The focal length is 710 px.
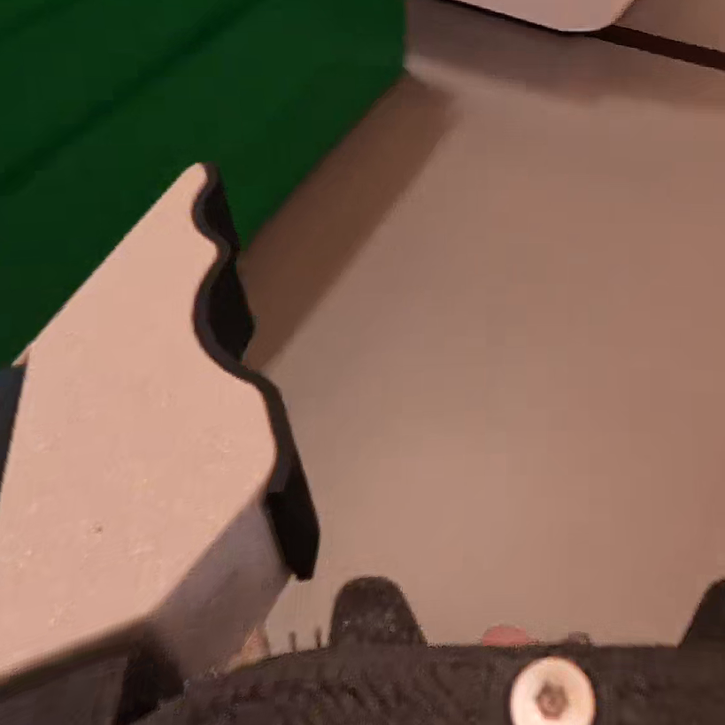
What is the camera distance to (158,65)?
0.241 metres

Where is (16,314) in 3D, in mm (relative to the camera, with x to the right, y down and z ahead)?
(-94, -18, 242)

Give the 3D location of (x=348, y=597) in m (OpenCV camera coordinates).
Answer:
(0.000, 0.019, 0.068)

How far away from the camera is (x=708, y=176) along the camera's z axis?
0.315 meters

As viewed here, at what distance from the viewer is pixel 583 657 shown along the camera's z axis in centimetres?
5.5

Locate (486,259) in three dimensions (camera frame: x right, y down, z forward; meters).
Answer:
(0.055, -0.045, 0.308)

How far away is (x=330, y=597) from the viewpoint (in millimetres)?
245

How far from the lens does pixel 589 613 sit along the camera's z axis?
22.7 centimetres

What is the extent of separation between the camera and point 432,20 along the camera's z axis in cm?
42.1

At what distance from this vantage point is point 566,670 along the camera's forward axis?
0.056 meters

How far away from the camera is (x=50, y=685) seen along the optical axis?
0.069m

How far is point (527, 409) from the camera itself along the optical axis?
26.7 centimetres
